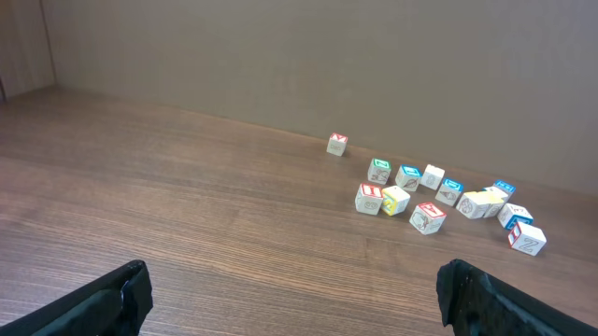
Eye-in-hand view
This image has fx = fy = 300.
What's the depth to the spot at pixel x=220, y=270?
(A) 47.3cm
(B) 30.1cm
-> B
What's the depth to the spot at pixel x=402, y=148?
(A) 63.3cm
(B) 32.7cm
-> A
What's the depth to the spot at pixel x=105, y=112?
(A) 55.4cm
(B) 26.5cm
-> A
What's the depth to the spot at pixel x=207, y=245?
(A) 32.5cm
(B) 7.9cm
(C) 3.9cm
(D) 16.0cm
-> A
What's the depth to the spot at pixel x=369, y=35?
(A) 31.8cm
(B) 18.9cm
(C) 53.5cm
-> C
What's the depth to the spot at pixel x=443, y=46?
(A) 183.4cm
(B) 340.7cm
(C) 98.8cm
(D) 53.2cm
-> D
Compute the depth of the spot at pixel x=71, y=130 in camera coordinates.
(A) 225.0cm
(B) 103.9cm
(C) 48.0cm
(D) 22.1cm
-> C
